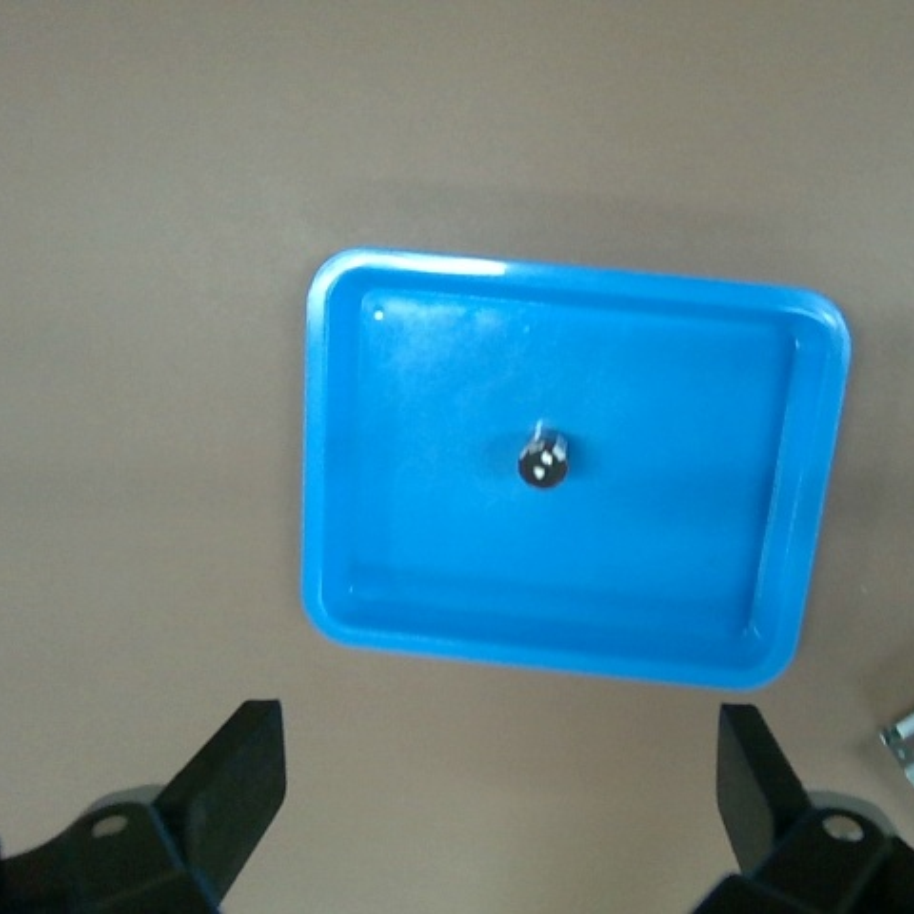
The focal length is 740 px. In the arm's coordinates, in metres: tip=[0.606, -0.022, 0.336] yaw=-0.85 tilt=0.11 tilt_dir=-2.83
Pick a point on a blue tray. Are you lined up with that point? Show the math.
Blue tray: pixel (686, 391)
Spot straight below the gripper: (550, 478)
Error right in the image ≈ 0.088 m
Error up in the image ≈ 0.048 m
Image right, in the arm's axes = (cos(yaw), sin(yaw)) = (cos(-0.85), sin(-0.85)) = (0.660, -0.751)
Image up, in the arm's axes = (-sin(yaw), cos(yaw)) = (0.751, 0.660)
Move = error right × image right + error up × image up = 0.088 × (0.660, -0.751) + 0.048 × (0.751, 0.660) = (0.094, -0.034) m
Target = tip + move = (0.606, -0.022) + (0.094, -0.034) = (0.700, -0.056) m
Distance to move = √(0.094² + (-0.034)²) = 0.100 m
Lined up (within 0.02 m)? 0.100 ≥ 0.02, so no
